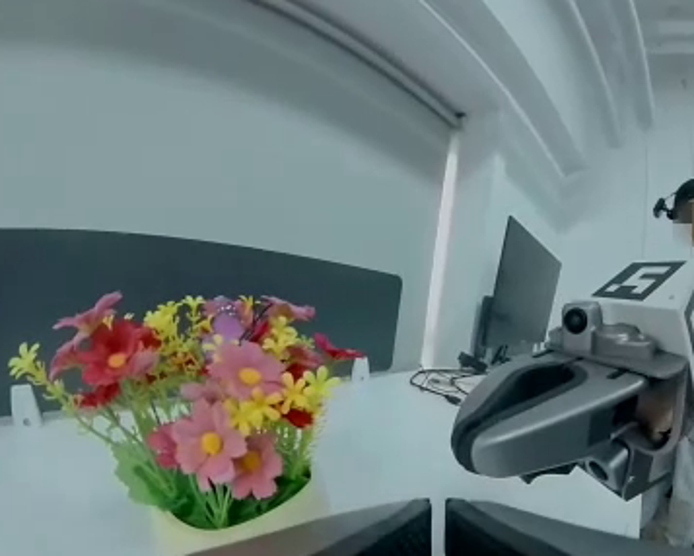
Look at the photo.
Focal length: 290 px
Give the depth of the flowers at [197, 401] relative to the camera. (Unit: cm) Answer in JSON.
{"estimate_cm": 9.9}
Can you tell how far the spot at [624, 253] is from the camera in cm? Answer in JSON.
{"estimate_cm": 112.3}
Give me the range from the camera to the spot at [403, 333]. (Unit: cm) Answer in JSON.
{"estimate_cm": 101.8}
Find which of the spot at [422, 282] and the spot at [249, 193] lies farther from the camera. Answer in JSON.
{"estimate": "spot at [422, 282]"}
How much distance separates the camera from the spot at [539, 168] in cm? Answer in JSON.
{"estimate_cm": 123.0}
